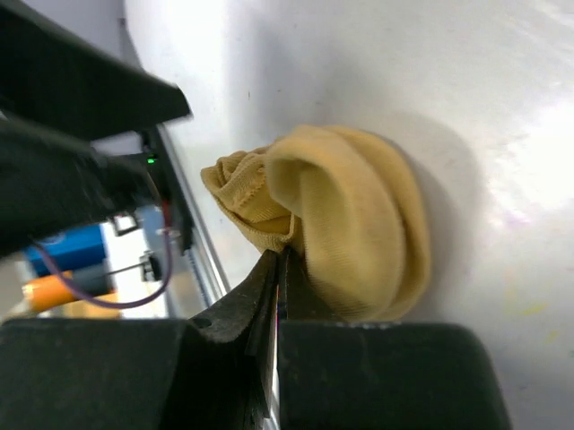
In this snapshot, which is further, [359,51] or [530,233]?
[359,51]

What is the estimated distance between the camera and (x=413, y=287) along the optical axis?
0.316 ft

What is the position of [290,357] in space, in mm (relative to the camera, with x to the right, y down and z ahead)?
(0, 13, 32)

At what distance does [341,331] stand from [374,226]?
5.9 cm

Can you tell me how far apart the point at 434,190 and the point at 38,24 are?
0.505 ft

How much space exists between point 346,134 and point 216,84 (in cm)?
14.0

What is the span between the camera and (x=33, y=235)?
0.101m

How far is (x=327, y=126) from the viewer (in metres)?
0.115

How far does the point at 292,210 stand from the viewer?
0.393ft

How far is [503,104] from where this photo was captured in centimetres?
7.1

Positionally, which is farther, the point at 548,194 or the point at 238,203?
the point at 238,203

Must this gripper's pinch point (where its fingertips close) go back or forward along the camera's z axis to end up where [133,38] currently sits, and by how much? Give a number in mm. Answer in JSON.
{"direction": "forward", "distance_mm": 311}

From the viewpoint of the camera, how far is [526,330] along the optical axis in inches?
3.02

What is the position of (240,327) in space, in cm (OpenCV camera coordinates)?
(-1.1, 2.3, 7.0)

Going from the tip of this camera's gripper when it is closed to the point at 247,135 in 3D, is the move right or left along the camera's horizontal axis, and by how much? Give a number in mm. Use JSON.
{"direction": "left", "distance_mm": 20}

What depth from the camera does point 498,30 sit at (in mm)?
69

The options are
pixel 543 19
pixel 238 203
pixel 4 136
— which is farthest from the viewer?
pixel 238 203

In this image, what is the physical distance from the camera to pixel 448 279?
9.3cm

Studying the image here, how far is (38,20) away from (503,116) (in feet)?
0.541

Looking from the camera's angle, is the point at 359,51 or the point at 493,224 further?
the point at 359,51

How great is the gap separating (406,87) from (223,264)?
23.3 cm

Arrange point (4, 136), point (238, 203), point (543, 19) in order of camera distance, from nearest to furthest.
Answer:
point (543, 19) → point (4, 136) → point (238, 203)

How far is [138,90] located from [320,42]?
81mm

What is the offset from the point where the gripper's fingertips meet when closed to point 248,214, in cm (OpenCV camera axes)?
(-1.2, -1.8, -1.3)

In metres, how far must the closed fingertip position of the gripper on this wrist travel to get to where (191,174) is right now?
0.204

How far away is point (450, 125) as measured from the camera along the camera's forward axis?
8.3cm

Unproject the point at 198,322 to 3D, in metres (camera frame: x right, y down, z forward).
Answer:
(-0.021, 0.023, 0.076)
